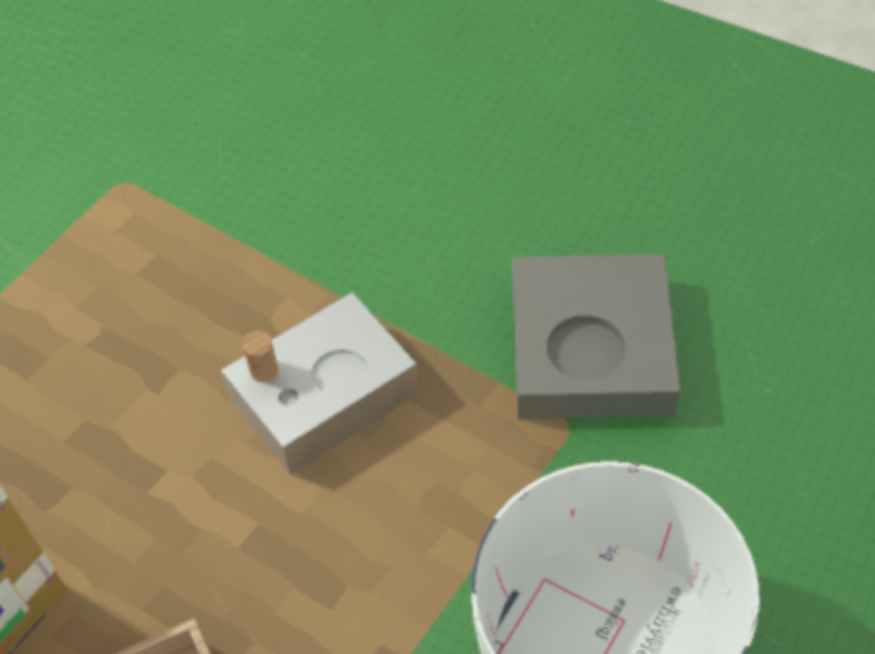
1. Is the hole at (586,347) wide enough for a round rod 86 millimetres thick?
No.
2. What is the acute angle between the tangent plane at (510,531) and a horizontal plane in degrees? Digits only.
86
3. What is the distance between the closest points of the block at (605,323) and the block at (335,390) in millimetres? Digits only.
57
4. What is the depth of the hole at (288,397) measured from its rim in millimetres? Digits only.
5
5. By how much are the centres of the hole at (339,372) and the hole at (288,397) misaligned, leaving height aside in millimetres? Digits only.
32
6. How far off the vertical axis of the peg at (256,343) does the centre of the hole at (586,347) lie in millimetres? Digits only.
184
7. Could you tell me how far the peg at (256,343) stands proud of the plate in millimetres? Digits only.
27
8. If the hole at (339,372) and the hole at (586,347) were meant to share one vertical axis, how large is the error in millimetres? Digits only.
142
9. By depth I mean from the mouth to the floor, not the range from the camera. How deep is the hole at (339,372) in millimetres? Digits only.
3
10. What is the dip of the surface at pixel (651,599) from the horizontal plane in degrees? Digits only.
0
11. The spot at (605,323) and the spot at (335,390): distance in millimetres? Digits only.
163
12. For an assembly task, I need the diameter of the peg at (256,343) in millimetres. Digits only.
16
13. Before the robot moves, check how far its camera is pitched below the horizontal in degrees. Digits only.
54
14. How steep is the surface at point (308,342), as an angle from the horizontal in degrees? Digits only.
0
